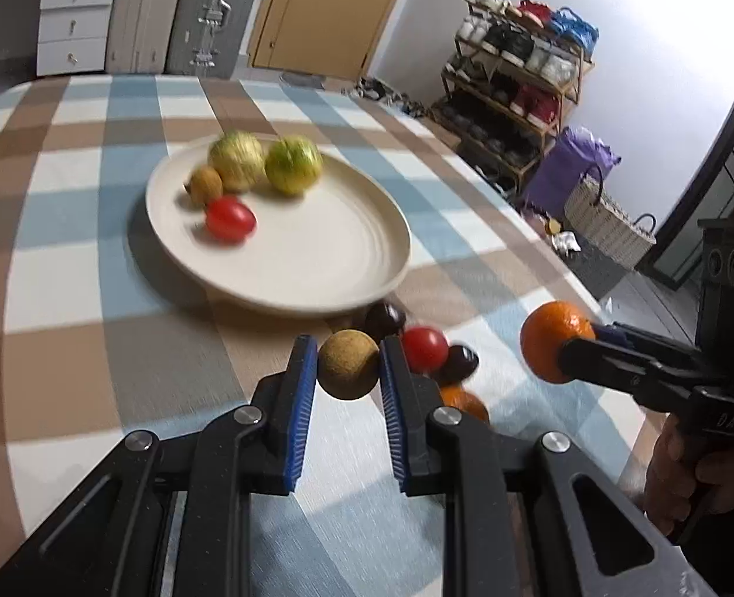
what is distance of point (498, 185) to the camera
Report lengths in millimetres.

1818

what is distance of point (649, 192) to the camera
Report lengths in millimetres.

1397

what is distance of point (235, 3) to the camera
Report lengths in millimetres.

1229

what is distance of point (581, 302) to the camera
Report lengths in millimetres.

442

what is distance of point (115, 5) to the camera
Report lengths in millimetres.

901

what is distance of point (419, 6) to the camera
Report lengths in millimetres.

2225

